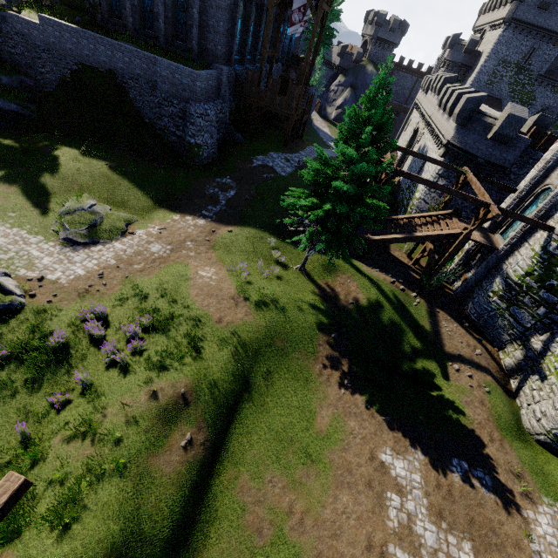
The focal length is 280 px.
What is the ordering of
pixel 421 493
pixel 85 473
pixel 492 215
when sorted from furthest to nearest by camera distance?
1. pixel 492 215
2. pixel 421 493
3. pixel 85 473

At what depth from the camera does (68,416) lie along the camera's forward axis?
963 centimetres

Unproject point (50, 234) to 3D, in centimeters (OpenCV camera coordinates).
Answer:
(-1325, -255, 1616)

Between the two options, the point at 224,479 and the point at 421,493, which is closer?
the point at 224,479

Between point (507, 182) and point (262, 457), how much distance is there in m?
27.1

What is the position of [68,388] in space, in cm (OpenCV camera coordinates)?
(-792, 412, 1050)

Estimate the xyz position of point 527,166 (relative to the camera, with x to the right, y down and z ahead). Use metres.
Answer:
(19.36, -8.75, 21.78)

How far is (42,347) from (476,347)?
73.2 feet

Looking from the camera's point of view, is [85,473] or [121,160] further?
[121,160]

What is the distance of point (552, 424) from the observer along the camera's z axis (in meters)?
13.1

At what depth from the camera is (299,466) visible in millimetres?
10797

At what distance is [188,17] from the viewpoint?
22.1m

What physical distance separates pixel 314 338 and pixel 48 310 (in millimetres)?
12681

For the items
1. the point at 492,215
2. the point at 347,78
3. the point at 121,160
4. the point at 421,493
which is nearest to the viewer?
the point at 421,493

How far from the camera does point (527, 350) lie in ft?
53.5

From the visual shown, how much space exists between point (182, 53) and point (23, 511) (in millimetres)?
30054

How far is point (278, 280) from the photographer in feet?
56.4

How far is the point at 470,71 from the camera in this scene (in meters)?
46.7

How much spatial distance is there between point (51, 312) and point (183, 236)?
27.4ft

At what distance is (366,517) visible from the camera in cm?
993

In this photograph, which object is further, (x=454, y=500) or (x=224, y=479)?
(x=454, y=500)

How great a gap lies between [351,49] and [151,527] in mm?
79227

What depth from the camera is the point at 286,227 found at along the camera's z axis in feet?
67.0
